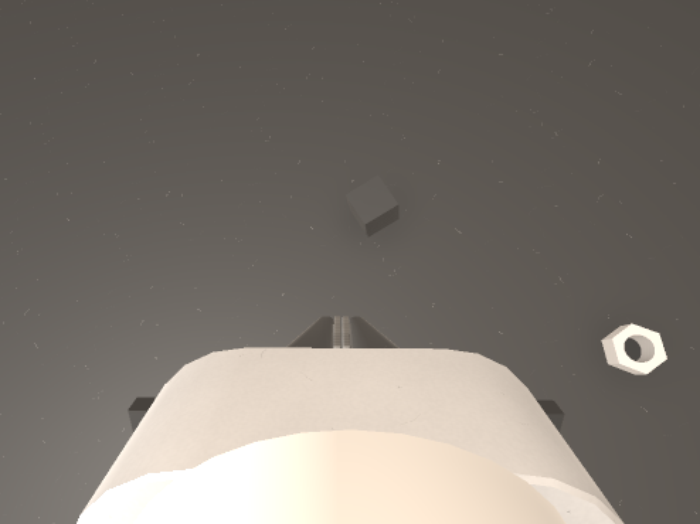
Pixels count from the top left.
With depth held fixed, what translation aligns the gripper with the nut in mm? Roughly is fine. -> Right: 280 mm, then down: 118 mm
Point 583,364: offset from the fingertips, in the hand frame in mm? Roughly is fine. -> Right: 232 mm, then down: 142 mm, then forward: 191 mm
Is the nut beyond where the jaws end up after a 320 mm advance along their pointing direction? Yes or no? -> No
